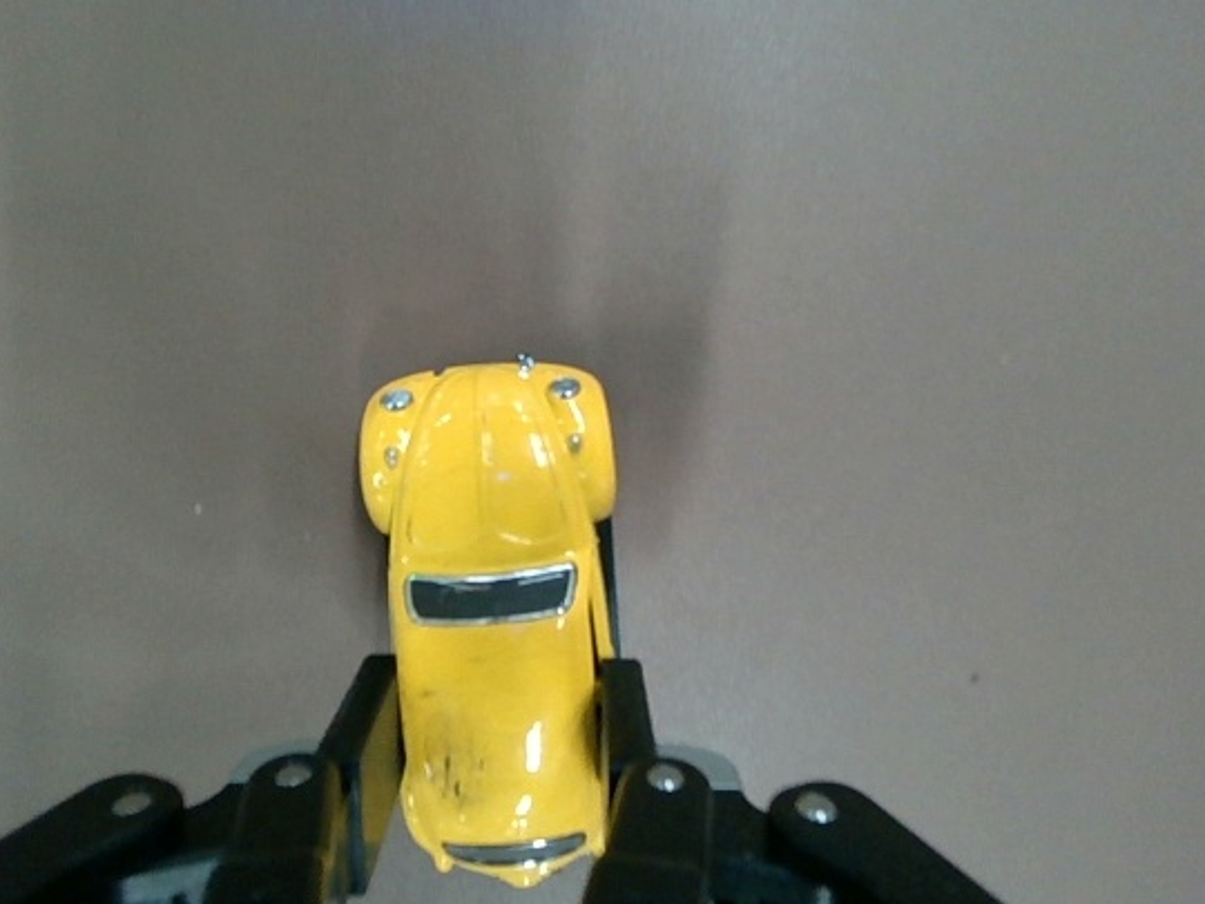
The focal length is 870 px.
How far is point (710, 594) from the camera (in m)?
0.184
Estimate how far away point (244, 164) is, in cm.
16.9
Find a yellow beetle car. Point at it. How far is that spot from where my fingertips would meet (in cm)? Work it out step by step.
Where the fingertips would meet: at (506, 708), depth ≈ 16.4 cm
Yellow beetle car: at (485, 458), depth ≈ 15.0 cm
Ahead = object depth − fingertip depth = 15.0 − 16.4 = -1.4 cm
Right of the fingertips ≈ -0.3 cm
Down from the fingertips ≈ -4.9 cm
Distance = √(ahead² + right² + down²) = √((-1.4)² + (-0.3)² + (-4.9)²) = 5.1 cm
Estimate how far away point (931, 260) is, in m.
0.176
